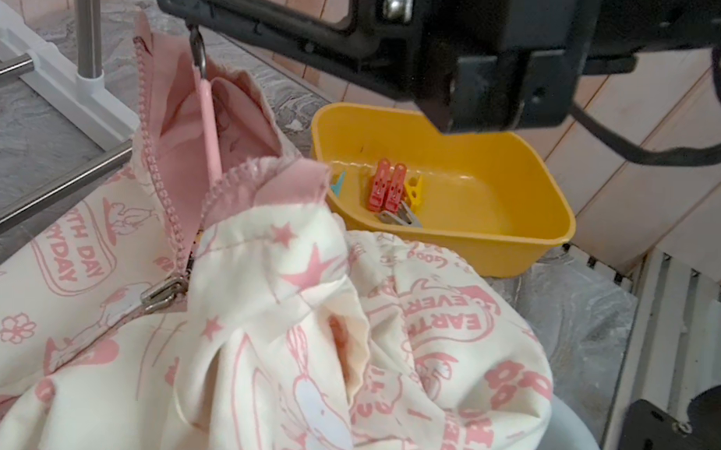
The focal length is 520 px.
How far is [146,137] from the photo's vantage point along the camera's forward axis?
0.213m

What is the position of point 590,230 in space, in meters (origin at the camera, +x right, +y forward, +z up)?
(0.256, 0.696, -0.008)

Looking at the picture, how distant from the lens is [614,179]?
65.8 cm

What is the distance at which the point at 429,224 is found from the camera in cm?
56.2

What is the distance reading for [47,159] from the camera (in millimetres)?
435

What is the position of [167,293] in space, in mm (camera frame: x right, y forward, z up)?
(-74, 189, -25)

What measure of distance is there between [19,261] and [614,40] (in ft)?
0.767

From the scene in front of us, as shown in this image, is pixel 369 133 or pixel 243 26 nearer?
pixel 243 26

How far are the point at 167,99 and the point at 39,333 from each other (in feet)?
0.354

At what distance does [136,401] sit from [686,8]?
0.175 metres

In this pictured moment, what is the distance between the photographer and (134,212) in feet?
0.855

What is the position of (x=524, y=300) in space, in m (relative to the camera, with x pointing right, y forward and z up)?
(0.145, 0.539, -0.069)

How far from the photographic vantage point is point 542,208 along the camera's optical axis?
56.5cm

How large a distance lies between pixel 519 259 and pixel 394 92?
39.0cm

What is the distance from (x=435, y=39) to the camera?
0.146 meters

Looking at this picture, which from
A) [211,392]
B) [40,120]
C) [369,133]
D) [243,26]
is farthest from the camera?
[369,133]

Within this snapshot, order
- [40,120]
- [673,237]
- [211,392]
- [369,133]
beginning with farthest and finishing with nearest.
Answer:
[673,237] > [369,133] > [40,120] > [211,392]

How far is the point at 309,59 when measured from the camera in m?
0.154

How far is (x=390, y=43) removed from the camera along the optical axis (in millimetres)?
153

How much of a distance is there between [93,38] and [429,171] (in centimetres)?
36.9

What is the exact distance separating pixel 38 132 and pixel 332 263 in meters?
0.440

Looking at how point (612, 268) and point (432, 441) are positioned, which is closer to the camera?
point (432, 441)

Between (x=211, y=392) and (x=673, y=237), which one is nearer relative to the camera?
(x=211, y=392)
